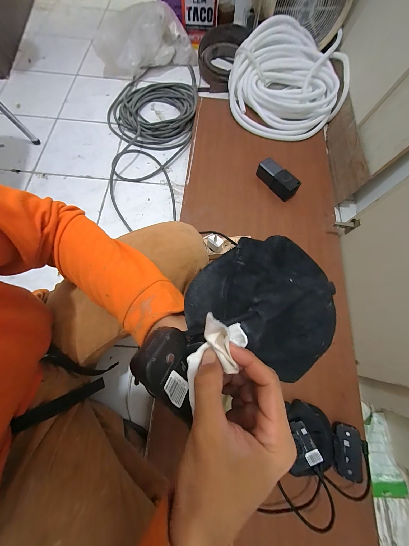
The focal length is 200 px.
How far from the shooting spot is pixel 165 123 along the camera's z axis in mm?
833

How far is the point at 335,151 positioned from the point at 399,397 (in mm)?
854

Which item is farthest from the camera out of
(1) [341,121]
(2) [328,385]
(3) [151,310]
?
(1) [341,121]

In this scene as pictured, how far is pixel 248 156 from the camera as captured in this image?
2.496 feet

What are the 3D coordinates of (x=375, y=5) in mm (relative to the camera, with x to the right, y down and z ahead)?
(628, -981, 723)

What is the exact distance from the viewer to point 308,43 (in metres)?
0.792

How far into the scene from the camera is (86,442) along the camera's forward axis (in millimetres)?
306

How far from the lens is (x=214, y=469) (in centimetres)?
12.8

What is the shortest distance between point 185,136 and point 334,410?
108.7 cm

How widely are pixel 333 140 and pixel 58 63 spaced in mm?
1421

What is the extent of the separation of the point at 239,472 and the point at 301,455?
1.427 ft

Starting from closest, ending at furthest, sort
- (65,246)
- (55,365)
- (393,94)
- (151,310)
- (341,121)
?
(151,310) → (65,246) → (55,365) → (393,94) → (341,121)

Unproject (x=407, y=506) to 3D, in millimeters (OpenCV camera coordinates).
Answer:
(513, 589, 498)

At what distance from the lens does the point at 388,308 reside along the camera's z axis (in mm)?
519

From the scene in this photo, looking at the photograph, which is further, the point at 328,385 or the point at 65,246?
the point at 328,385

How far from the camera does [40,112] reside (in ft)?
2.989

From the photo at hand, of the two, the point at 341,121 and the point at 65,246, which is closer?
the point at 65,246

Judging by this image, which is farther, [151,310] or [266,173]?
[266,173]

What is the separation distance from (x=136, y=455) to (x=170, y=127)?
1047 millimetres

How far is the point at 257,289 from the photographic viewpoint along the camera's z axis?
179 mm

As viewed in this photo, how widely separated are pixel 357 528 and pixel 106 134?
145.3 cm

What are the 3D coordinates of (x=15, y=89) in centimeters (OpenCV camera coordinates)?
(-90.1, -87.5, 94.2)

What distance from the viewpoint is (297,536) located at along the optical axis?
1.397 feet
